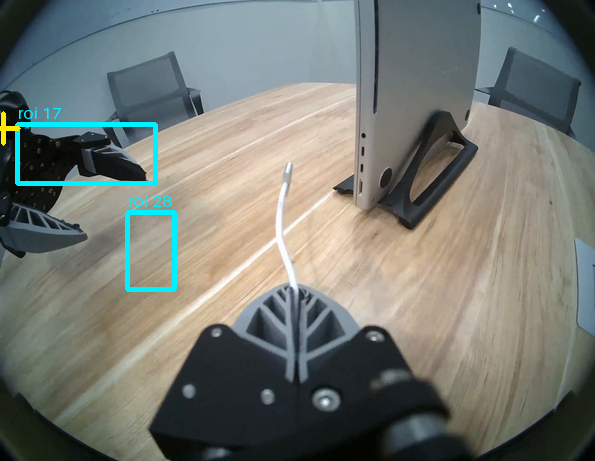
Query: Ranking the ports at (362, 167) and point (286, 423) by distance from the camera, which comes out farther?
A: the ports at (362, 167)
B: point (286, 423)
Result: A: the ports at (362, 167)
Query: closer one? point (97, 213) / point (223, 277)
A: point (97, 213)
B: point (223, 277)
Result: B: point (223, 277)
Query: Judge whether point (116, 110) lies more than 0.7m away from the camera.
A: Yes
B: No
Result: A: Yes
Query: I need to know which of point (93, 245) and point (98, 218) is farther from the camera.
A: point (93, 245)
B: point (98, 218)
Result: B: point (98, 218)
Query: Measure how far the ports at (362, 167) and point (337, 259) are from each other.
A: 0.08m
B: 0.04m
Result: A: 0.08m
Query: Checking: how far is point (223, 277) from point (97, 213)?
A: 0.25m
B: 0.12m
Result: A: 0.25m
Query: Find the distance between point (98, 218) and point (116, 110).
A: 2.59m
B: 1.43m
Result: B: 1.43m
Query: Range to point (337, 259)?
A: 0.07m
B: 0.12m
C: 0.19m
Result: C: 0.19m
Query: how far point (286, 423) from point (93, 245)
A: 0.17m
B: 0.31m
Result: B: 0.31m
